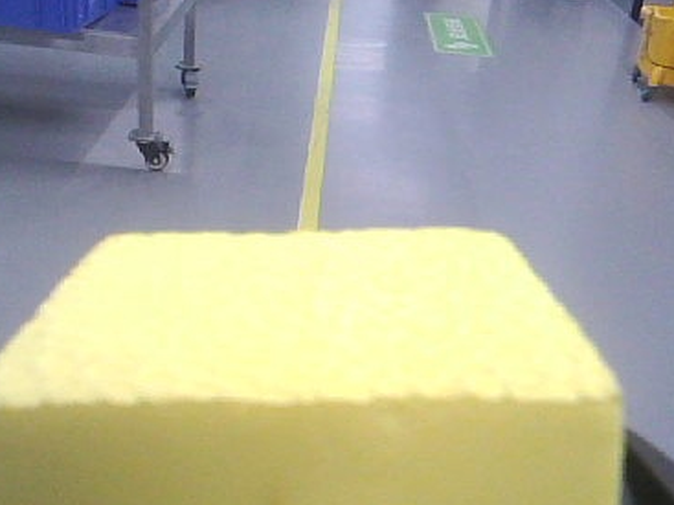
Compared with point 50,96, is point 564,399 closer to the camera? Answer: yes
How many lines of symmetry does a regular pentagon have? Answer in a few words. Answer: Five lines of symmetry
Camera distance of the yellow foam block near 292,386? Answer: 0.07 m
How far do you reckon point 564,399 is from point 364,98? Answer: 3.36 m
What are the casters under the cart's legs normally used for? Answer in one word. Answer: Rolling
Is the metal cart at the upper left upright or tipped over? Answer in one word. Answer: Upright
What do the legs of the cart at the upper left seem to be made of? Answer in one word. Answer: Metal
